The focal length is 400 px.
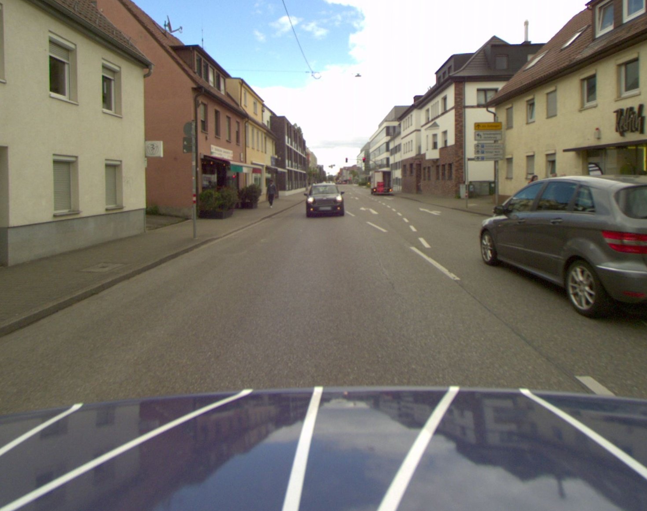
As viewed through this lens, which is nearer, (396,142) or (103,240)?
(103,240)

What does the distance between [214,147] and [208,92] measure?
9.75 feet

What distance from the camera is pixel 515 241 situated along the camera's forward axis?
599 centimetres

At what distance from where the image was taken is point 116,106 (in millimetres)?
10419

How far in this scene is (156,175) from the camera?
638 inches

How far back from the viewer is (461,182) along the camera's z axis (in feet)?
100

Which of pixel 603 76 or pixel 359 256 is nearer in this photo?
pixel 359 256

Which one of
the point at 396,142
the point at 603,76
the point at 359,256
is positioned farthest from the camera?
the point at 396,142

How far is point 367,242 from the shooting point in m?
11.0

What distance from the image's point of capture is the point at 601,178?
542 inches

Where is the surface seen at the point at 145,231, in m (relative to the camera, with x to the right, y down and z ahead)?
(-5.71, -0.80, 12.83)

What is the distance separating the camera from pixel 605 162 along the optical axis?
13.9 metres

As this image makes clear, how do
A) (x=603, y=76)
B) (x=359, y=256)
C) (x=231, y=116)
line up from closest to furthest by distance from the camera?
(x=359, y=256)
(x=603, y=76)
(x=231, y=116)

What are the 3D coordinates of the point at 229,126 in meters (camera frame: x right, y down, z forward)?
(-5.28, -7.14, 21.40)

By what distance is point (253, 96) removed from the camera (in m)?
27.5

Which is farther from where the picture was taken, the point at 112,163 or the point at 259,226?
the point at 259,226

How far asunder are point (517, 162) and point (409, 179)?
2864 cm

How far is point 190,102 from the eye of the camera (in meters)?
15.6

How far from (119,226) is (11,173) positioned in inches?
155

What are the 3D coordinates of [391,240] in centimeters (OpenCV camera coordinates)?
(190, -47, 1136)

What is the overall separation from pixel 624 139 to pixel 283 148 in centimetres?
3680

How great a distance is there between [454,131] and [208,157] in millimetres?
20757

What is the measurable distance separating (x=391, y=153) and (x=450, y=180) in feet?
144
